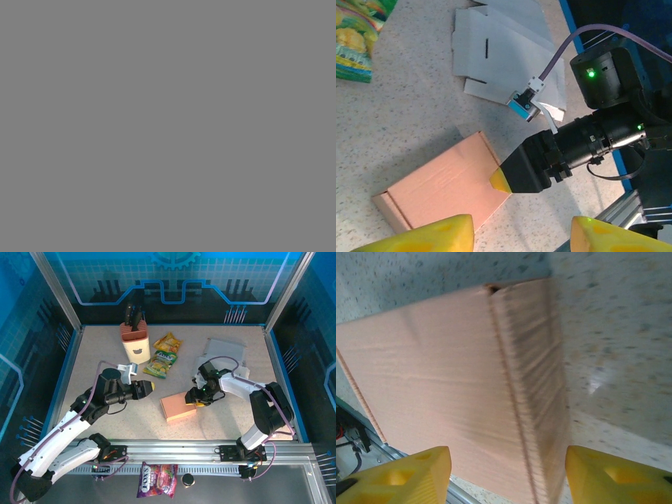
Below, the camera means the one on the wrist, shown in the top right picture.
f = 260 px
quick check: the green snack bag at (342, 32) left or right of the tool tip Left
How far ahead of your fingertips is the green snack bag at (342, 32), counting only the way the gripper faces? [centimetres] Around 21.7 cm
